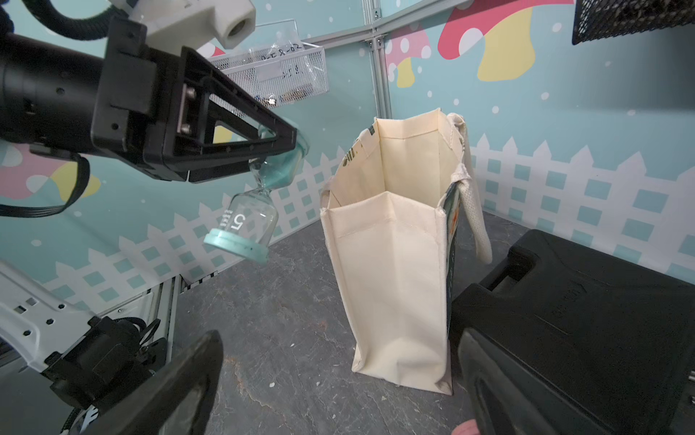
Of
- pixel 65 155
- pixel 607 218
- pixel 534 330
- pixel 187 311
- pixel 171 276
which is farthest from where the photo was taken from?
pixel 171 276

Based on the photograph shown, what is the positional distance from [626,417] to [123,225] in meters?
0.847

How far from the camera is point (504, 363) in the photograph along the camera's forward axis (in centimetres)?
7.3

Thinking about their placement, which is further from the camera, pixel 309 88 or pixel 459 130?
pixel 309 88

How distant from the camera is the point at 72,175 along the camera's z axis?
49.6cm

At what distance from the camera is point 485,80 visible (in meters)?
0.518

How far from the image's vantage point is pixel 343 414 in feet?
1.032

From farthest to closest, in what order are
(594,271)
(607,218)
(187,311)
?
(187,311) > (607,218) > (594,271)

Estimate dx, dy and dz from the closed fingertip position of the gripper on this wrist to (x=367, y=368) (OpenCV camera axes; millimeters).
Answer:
(35, 157, 247)

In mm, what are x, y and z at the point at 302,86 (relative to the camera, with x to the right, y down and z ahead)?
(-88, -255, 535)

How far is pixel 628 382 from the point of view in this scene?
22.9cm

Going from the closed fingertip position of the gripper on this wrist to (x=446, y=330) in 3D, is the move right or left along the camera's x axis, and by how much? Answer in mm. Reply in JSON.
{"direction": "right", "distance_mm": 110}

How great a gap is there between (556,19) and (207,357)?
0.601 m

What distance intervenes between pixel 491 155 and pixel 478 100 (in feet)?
0.391

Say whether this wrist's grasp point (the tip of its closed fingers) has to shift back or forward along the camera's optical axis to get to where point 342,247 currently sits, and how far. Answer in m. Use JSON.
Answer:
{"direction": "forward", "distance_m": 0.144}

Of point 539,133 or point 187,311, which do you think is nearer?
point 539,133

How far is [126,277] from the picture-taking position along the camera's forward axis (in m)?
0.600

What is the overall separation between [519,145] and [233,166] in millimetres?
567

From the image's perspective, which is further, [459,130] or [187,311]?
[187,311]

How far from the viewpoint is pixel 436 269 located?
0.217 metres

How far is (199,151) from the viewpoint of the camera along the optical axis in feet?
0.472

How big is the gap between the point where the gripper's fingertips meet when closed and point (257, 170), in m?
0.134

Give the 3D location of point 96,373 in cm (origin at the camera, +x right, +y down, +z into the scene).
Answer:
(-30.8, 19.0, 30.4)

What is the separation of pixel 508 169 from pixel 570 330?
363 millimetres

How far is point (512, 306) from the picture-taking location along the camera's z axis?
31.2cm

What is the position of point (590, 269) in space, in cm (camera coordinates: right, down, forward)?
(33.7, 7.4, 32.9)

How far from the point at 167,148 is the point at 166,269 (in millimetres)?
651
